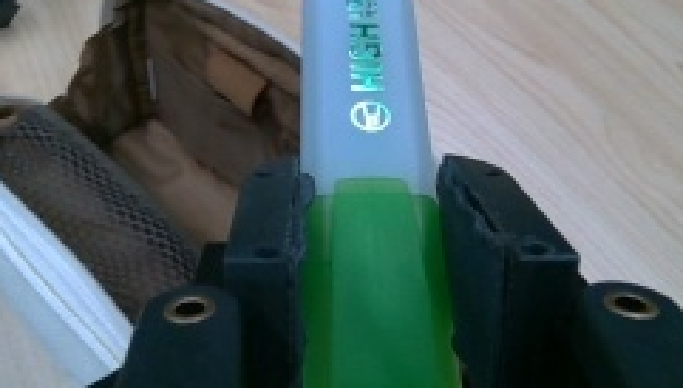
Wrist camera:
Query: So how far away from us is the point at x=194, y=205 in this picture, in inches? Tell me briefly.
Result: The distance from the camera to the point at x=194, y=205 is 11.2 inches.
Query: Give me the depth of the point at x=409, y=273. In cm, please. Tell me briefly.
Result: From the lens, the point at x=409, y=273 is about 8.9 centimeters away.
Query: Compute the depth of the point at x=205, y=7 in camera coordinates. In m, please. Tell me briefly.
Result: In this image, the depth of the point at x=205, y=7 is roughly 0.215 meters.
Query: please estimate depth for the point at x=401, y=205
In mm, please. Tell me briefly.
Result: The camera sees the point at x=401, y=205 at a depth of 94 millimeters.
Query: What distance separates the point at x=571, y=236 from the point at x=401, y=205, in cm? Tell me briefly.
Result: Measured point to point, the point at x=571, y=236 and the point at x=401, y=205 are 21.5 centimeters apart.
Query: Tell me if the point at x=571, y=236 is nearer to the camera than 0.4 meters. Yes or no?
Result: yes
